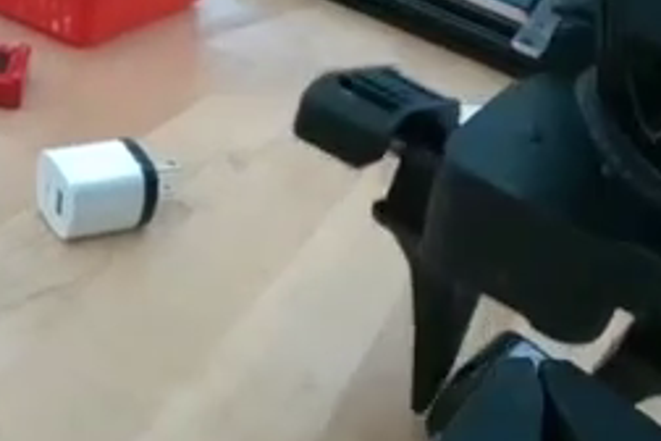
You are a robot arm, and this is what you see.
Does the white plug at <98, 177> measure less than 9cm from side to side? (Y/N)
Y.
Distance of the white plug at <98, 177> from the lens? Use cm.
31cm.
